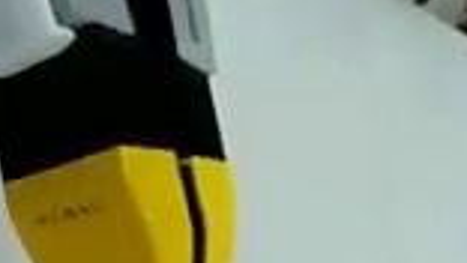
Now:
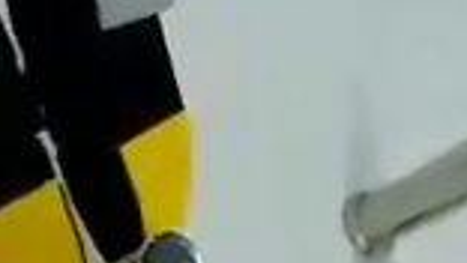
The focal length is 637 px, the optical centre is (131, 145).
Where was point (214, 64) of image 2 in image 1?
out of view
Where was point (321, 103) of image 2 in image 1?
out of view
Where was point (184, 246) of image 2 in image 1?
out of view
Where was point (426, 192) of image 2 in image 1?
out of view
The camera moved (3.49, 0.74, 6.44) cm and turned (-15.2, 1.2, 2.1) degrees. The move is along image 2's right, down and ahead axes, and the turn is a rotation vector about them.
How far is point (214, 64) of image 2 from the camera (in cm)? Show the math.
In image 1: out of view, so can't triangulate
Depth by eye ≈ 22.7 cm
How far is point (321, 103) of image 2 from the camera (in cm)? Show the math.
In image 1: out of view, so can't triangulate
Depth by eye ≈ 24.2 cm
